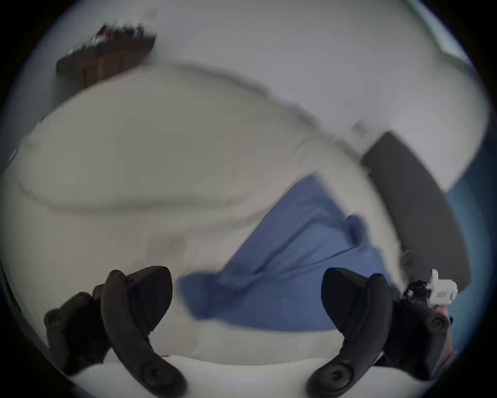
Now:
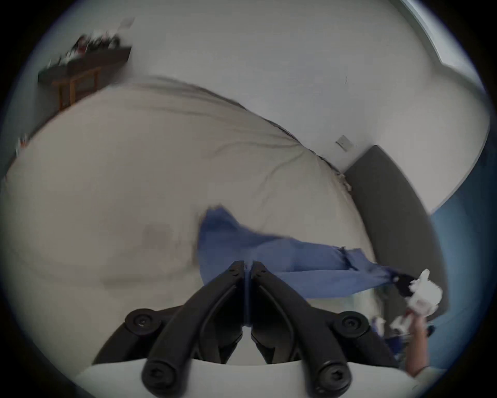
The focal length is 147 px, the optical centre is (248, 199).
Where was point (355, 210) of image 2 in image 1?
[376, 192]
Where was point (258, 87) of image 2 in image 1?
[276, 79]
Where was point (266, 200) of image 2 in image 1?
[300, 165]
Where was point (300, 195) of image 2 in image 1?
[327, 167]
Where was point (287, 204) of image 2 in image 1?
[318, 172]
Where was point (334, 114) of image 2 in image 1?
[348, 101]
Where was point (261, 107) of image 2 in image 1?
[280, 97]
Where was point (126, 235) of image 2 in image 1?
[180, 174]
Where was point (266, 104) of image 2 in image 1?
[284, 94]
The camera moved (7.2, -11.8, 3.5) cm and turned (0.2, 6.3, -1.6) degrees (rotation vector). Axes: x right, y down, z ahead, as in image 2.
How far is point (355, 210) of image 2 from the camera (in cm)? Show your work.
Match in image 1: (376, 192)
Lens distortion: too large to triangulate
Depth ~ 96.4 cm
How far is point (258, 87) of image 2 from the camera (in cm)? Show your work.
Match in image 1: (276, 79)
Lens distortion: too large to triangulate
Depth ~ 85.4 cm
